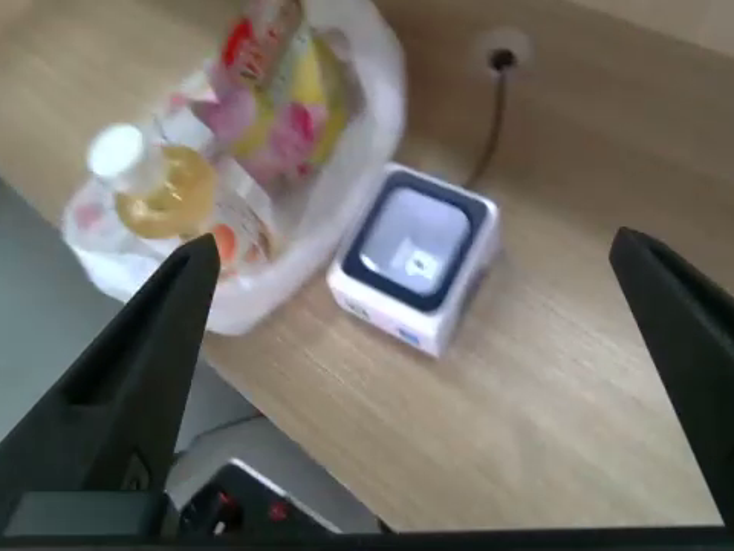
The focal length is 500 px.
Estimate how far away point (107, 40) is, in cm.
60.1
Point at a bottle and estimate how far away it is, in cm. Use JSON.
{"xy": [158, 176], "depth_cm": 31.0}
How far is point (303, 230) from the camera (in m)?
0.404
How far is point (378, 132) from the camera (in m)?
0.435
